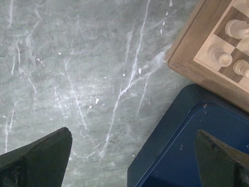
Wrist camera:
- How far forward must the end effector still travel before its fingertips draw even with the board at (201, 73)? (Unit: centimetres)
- 10.3 centimetres forward.
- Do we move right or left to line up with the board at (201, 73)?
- I'm going with right.
